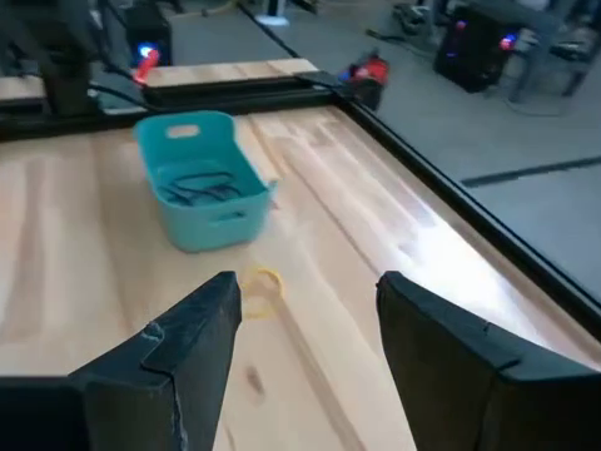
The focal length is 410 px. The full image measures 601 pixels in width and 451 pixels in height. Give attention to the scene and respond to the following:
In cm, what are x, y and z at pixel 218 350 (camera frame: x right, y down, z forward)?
(-1.7, 2.5, 8.2)

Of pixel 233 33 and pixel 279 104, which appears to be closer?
pixel 279 104

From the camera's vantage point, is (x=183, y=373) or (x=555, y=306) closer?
(x=183, y=373)

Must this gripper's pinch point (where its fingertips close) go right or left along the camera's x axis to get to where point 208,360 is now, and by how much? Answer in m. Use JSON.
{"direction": "left", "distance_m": 0.020}

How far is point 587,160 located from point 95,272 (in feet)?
9.503

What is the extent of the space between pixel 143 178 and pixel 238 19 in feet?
12.333

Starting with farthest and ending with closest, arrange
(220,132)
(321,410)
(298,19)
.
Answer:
(298,19) → (220,132) → (321,410)

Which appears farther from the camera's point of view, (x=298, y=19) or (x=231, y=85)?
(x=298, y=19)

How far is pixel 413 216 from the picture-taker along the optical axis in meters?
0.442

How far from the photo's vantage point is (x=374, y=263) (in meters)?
0.379

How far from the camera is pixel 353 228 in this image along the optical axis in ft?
1.352

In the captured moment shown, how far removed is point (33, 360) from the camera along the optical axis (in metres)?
0.263

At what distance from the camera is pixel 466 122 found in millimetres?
2705

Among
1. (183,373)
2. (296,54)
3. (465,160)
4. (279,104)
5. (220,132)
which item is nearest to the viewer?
(183,373)

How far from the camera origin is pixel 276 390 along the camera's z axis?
27.4 centimetres

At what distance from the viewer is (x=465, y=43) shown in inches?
121.90

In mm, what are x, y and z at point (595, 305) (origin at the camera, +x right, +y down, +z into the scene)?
(248, 67, 357)

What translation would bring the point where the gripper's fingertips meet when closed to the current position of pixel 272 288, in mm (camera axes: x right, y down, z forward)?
(-27, 35, 230)

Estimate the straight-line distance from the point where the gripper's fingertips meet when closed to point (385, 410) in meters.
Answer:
0.204

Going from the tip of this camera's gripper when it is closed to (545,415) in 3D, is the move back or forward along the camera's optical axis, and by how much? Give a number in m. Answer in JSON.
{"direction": "back", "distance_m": 0.056}

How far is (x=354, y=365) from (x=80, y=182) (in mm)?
324

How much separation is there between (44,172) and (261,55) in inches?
115.37

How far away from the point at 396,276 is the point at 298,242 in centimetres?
28.4

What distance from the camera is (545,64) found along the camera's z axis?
3.255m

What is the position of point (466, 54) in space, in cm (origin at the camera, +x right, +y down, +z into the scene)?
(123.9, -128.1, 310.9)

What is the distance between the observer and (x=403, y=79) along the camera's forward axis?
3170 millimetres

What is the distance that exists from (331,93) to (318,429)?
0.480m
